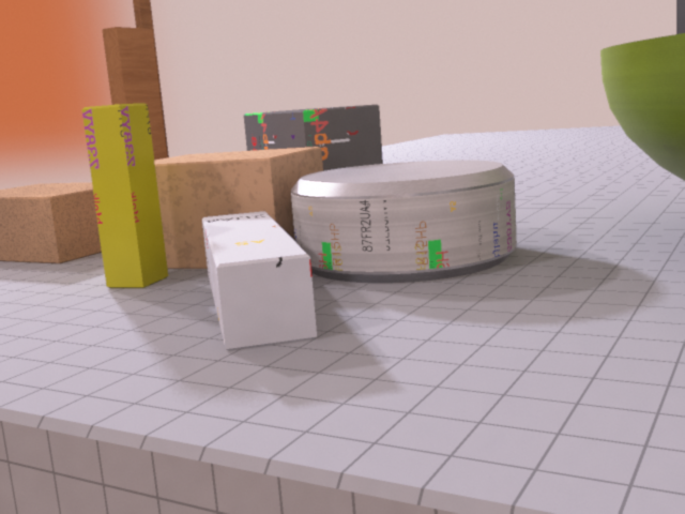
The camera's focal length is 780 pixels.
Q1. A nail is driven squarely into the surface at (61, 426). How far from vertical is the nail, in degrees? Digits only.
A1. 46

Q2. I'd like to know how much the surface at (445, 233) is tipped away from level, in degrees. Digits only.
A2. 90

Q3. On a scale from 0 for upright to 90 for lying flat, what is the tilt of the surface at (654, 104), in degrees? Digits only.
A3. 14

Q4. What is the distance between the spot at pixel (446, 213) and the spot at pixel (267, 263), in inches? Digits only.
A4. 3.2

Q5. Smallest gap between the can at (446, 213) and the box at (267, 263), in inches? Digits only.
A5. 0.4

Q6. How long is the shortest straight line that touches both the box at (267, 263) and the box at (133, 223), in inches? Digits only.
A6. 0.7

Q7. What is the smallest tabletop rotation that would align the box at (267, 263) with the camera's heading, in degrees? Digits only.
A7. 11

